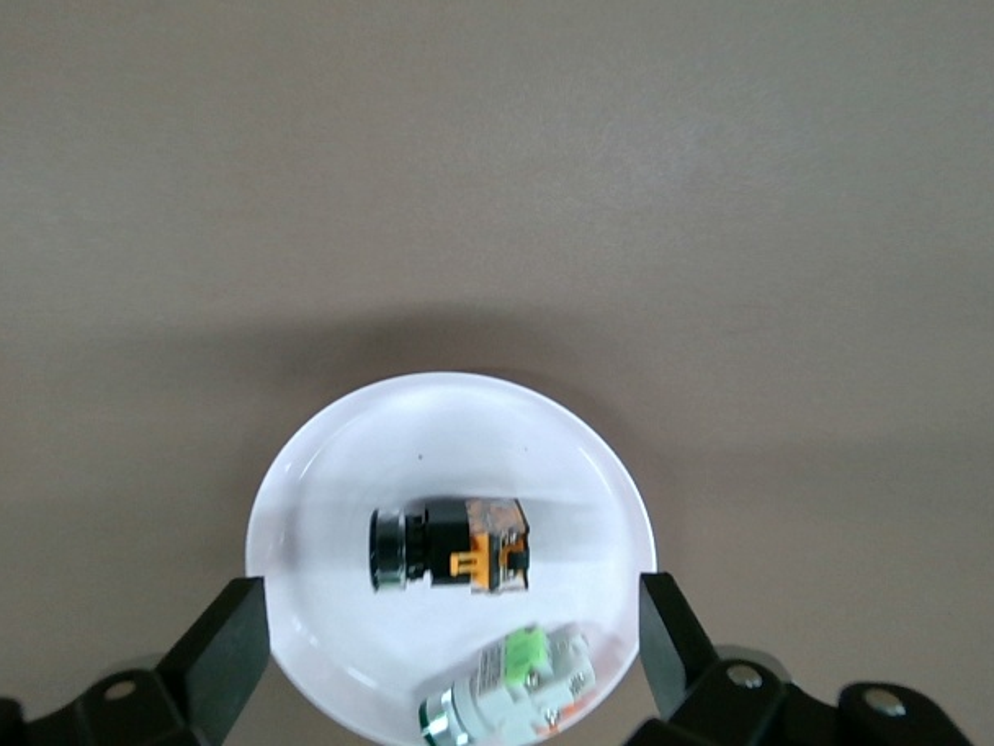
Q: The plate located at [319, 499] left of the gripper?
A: Yes.
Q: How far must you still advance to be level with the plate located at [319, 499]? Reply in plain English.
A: 13.2 centimeters from the fingertips.
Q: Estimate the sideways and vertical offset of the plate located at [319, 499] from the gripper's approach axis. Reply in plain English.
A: You'd move 7.0 centimeters to the left and 2.3 centimeters down.
